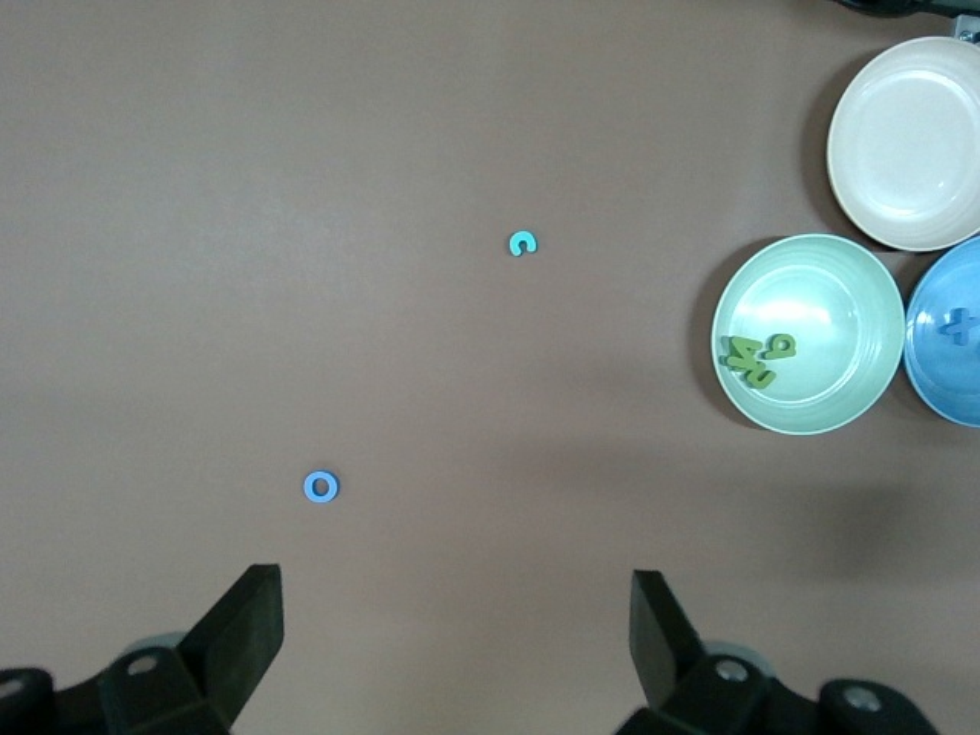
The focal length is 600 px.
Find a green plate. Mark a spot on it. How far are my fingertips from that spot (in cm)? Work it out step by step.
Where the fingertips would meet: at (457, 598), depth ≈ 16.4 cm
Green plate: at (833, 299), depth ≈ 59.8 cm
Ahead = object depth − fingertip depth = 59.8 − 16.4 = 43.4 cm
Right of the fingertips ≈ 35.4 cm
Down from the fingertips ≈ -13.8 cm
Straight-line distance = √(ahead² + right² + down²) = √(43.4² + 35.4² + (-13.8)²) = 57.7 cm
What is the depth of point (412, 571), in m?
0.612
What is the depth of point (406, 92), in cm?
55.4
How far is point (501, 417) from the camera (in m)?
0.598
